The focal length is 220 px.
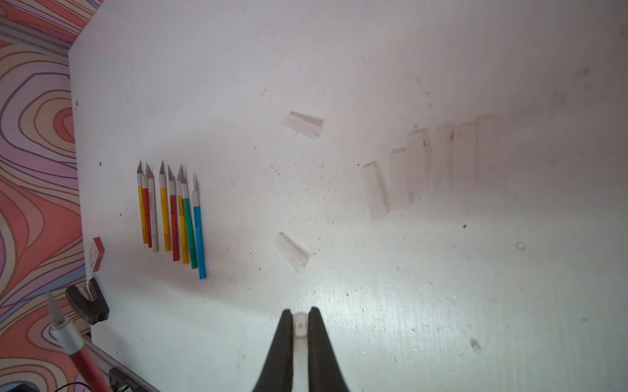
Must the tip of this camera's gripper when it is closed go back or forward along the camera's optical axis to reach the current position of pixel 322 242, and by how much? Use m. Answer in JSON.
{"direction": "forward", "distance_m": 0.118}

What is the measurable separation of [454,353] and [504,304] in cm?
4.9

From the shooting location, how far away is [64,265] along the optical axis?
56.9cm

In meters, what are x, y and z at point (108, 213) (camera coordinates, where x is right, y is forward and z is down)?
(-0.415, 0.469, 0.035)

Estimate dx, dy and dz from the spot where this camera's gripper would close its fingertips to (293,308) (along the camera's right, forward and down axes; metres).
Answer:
(-0.011, 0.138, 0.061)

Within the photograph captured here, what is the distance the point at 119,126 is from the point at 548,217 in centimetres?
60.7

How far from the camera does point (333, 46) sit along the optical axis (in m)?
0.20

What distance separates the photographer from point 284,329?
76 millimetres

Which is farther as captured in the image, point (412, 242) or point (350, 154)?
point (350, 154)

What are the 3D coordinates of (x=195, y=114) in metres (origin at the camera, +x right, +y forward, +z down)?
(-0.151, 0.308, -0.107)

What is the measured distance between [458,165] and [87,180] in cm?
73.2

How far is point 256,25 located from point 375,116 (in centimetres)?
17.2

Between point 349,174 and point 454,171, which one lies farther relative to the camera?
point 349,174

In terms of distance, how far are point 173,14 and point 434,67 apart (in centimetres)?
37.5

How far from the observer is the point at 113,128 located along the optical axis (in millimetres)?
445

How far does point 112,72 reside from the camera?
44.3cm

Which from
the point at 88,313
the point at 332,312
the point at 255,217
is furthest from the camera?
the point at 88,313

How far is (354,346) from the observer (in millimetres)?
200

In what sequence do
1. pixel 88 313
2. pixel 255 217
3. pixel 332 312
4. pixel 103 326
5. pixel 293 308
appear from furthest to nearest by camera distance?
1. pixel 103 326
2. pixel 88 313
3. pixel 255 217
4. pixel 293 308
5. pixel 332 312

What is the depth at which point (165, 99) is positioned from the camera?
345mm

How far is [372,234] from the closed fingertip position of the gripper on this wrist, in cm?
11.2

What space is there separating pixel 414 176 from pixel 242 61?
22.4cm

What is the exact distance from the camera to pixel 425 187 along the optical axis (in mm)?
167

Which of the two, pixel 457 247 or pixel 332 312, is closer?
pixel 457 247

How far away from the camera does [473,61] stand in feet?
0.49

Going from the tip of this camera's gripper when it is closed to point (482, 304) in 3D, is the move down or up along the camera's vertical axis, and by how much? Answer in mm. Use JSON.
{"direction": "down", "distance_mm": 20}

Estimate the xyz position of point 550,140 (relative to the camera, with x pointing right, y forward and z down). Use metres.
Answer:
(0.149, 0.132, -0.031)
